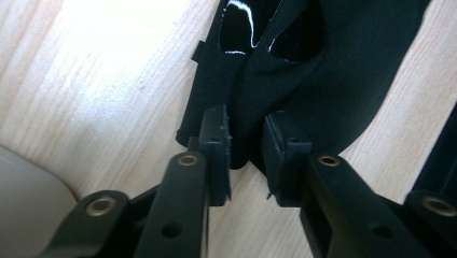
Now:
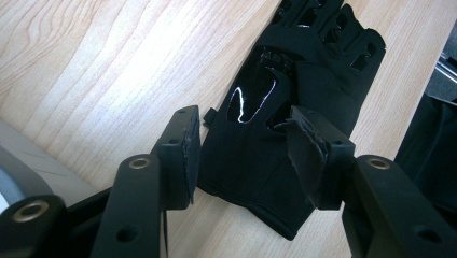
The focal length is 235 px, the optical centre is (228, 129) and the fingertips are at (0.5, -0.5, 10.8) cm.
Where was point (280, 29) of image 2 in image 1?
out of view
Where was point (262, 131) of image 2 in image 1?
[263, 62]
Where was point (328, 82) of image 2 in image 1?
out of view
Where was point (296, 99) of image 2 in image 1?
[317, 10]
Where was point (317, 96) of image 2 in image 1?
[349, 3]
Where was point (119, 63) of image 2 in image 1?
out of view
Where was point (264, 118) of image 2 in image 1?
[270, 43]
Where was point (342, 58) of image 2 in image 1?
out of view
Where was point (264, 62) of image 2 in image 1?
out of view
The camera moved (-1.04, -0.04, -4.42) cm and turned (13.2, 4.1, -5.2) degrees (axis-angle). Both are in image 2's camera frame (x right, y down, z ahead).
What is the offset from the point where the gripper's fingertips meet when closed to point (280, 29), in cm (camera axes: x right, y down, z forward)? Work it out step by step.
In image 1: out of view, so can't triangulate
Depth by eye ≈ 18.2 cm
Right of the camera = (x - centre x) * depth / focal length = (280 - 228) * 18.2 / 235 = 4.0 cm
Down from the camera = (y - centre y) * depth / focal length = (29 - 129) * 18.2 / 235 = -7.7 cm
From the fingertips = (right, down, depth) - fingertips = (4.0, -7.7, 18.2) - (0.5, -0.5, 10.8) = (3.5, -7.2, 7.4) cm
Between the fingers? no
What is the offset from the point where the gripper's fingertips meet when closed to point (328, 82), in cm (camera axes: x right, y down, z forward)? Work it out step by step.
In image 1: out of view, so can't triangulate
Depth by eye ≈ 17.4 cm
Right of the camera = (x - centre x) * depth / focal length = (328 - 228) * 17.4 / 235 = 7.4 cm
Down from the camera = (y - centre y) * depth / focal length = (82 - 129) * 17.4 / 235 = -3.5 cm
From the fingertips = (right, down, depth) - fingertips = (7.4, -3.5, 17.4) - (0.5, -0.5, 10.8) = (6.9, -3.0, 6.6) cm
Between the fingers? no
